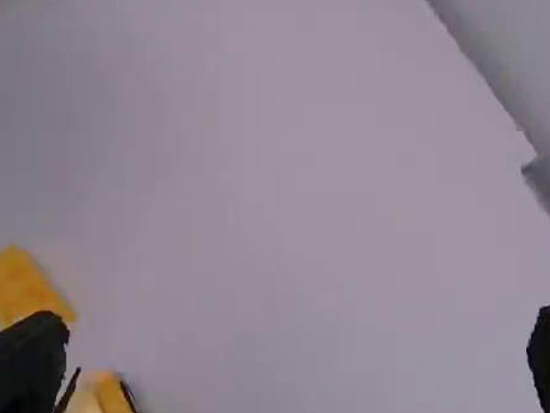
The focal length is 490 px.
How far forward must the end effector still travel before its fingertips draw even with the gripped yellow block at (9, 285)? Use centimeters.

Approx. 15.1 cm.

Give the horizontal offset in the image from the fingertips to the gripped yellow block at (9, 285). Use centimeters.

Left by 16.9 cm.

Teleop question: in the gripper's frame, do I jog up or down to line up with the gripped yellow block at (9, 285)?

Down.

